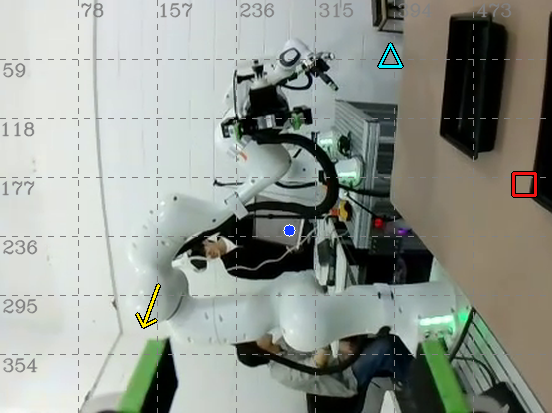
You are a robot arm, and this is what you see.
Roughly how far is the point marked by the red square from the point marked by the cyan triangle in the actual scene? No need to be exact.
3.3 metres
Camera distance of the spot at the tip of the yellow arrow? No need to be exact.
4.1 metres
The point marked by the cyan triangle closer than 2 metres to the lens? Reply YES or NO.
NO
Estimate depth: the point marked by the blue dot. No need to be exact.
3.3 metres
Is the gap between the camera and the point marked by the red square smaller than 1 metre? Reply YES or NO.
YES
